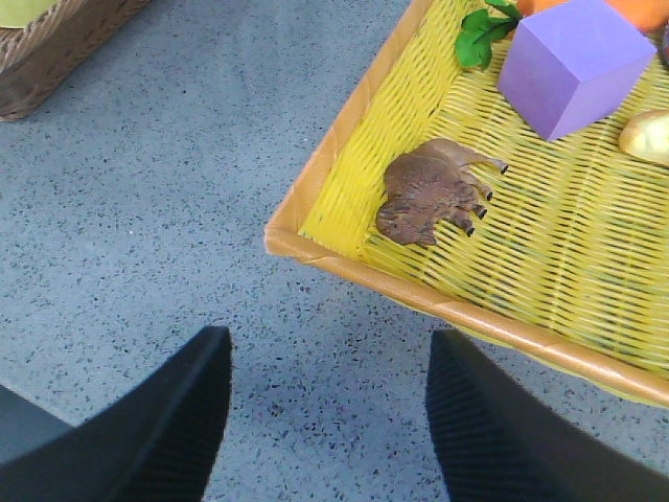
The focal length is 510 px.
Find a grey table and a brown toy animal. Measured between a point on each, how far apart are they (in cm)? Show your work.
Grey table: at (168, 209), depth ≈ 32.9 cm
Brown toy animal: at (429, 192), depth ≈ 28.9 cm
Gap across the image ≈ 15.9 cm
Depth gap = 32.9 - 28.9 = 4.0 cm
Straight-line distance = √(gap across the image² + depth gap²) = √(15.9² + 4.0²) = 16.4 cm
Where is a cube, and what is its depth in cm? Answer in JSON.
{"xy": [575, 63], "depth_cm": 30.5}
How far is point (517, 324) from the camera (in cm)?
21.4
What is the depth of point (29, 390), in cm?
27.0
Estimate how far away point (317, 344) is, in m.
0.279
